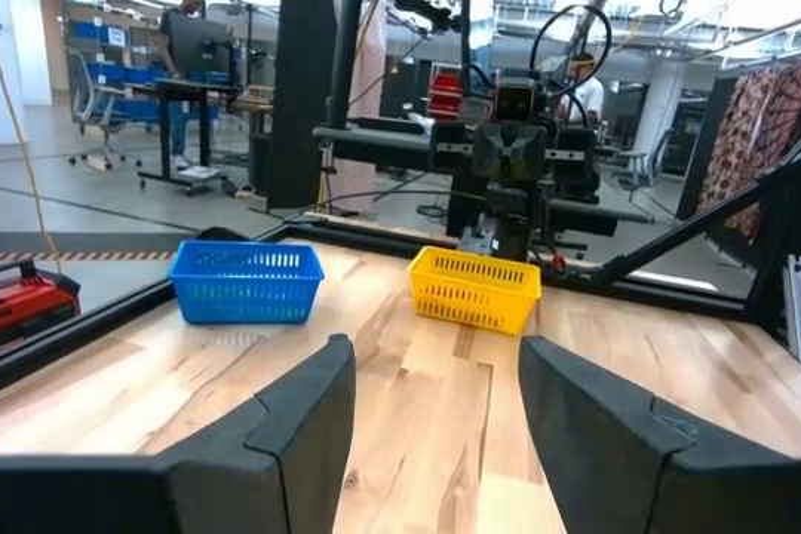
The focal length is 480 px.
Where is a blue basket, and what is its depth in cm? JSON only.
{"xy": [245, 282], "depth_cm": 47.5}
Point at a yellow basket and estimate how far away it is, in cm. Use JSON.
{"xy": [475, 289], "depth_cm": 53.8}
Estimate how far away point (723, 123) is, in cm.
435.6
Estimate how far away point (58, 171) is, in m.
4.522
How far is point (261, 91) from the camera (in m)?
4.712
